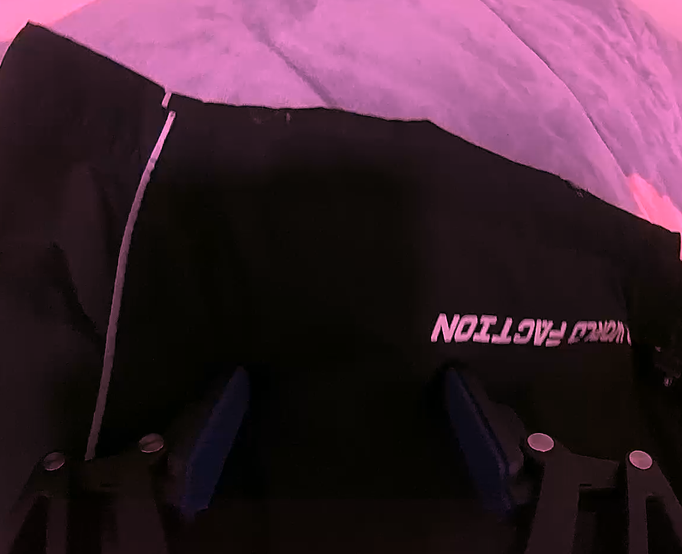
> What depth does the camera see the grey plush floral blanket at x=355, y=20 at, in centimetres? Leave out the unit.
19.9
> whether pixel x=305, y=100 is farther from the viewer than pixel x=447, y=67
no
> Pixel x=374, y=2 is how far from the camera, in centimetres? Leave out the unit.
20.6
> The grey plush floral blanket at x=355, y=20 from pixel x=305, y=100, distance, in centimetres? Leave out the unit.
8.3
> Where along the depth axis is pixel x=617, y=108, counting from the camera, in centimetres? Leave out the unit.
26.0
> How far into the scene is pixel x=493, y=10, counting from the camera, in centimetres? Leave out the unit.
24.0
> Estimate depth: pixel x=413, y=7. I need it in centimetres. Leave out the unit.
21.4
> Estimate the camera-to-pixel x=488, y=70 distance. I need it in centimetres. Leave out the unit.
21.9
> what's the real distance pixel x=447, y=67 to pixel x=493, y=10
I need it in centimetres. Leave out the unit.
12.0
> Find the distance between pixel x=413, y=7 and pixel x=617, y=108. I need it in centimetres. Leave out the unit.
23.3
